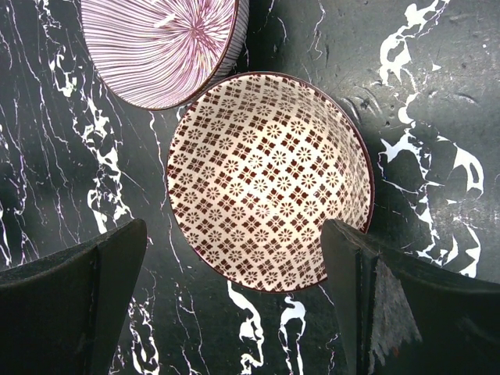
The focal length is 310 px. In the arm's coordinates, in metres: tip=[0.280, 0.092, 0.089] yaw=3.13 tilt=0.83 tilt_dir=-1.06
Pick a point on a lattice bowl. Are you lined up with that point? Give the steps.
Lattice bowl: pixel (268, 158)
Spot straight below the gripper: (280, 200)
Gap right in the image ≈ -0.010 m
Gap up in the image ≈ 0.027 m
Image right, in the arm's axes = (cos(yaw), sin(yaw)) = (cos(3.13), sin(3.13)) = (-1.000, 0.012)
Image up, in the arm's axes = (-sin(yaw), cos(yaw)) = (-0.012, -1.000)
Move = gap right × image right + gap up × image up = -0.010 × (-1.000, 0.012) + 0.027 × (-0.012, -1.000) = (0.010, -0.027) m
New position = tip + move = (0.280, 0.092) + (0.010, -0.027) = (0.290, 0.065) m
Distance to move = √(0.010² + (-0.027)²) = 0.029 m
Lined up (within 0.02 m)? 0.029 ≥ 0.02, so no
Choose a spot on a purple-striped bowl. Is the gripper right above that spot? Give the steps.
Purple-striped bowl: pixel (158, 51)
Spot straight below the gripper: (280, 200)
Gap right in the image ≈ -0.091 m
Gap up in the image ≈ 0.101 m
Image right, in the arm's axes = (cos(yaw), sin(yaw)) = (cos(3.13), sin(3.13)) = (-1.000, 0.012)
Image up, in the arm's axes = (-sin(yaw), cos(yaw)) = (-0.012, -1.000)
Move = gap right × image right + gap up × image up = -0.091 × (-1.000, 0.012) + 0.101 × (-0.012, -1.000) = (0.090, -0.102) m
New position = tip + move = (0.280, 0.092) + (0.090, -0.102) = (0.370, -0.010) m
Distance to move = √(0.090² + (-0.102)²) = 0.136 m
Lined up (within 0.02 m)? 0.136 ≥ 0.02, so no
